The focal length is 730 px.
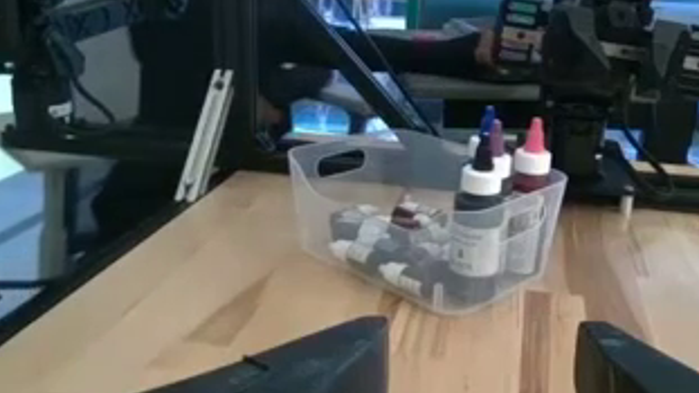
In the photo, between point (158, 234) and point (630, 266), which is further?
point (158, 234)

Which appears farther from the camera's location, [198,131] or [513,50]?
[198,131]

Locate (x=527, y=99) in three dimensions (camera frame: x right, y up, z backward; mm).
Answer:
(235, 126, -947)

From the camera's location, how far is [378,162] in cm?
71.7

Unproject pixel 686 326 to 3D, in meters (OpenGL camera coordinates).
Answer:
(0.239, -0.092, -0.492)

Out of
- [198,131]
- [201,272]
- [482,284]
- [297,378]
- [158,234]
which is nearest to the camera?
[297,378]

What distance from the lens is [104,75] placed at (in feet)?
2.976

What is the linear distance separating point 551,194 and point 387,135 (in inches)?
8.79

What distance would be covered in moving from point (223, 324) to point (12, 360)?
0.125m

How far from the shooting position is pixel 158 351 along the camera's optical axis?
1.509ft

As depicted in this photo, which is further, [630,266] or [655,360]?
[630,266]

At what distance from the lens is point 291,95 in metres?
0.831

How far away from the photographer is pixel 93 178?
880 millimetres

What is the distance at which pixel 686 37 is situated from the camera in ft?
1.780

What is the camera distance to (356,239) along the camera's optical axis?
1.860ft

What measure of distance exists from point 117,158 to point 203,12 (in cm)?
19.2

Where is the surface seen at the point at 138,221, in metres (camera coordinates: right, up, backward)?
(-0.211, -0.026, -0.764)

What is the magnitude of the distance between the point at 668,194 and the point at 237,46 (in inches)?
18.56

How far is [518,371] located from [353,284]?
156 millimetres

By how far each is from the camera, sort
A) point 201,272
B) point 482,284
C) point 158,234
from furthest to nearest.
point 158,234 > point 201,272 > point 482,284

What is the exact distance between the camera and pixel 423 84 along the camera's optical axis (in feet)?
3.173

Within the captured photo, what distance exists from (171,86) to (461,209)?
19.68 inches

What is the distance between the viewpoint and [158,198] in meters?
0.830
